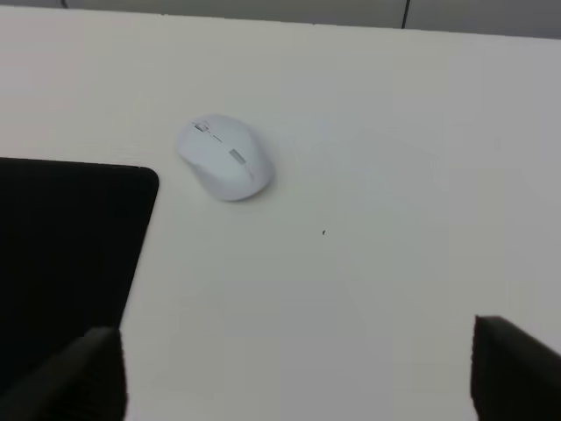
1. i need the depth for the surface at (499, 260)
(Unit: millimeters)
412
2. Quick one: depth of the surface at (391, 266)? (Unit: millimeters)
413
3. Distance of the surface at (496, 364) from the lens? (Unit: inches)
4.2
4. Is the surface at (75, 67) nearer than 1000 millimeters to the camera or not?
yes
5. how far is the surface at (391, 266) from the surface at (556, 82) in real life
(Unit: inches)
10.3
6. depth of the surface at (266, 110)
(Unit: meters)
0.506
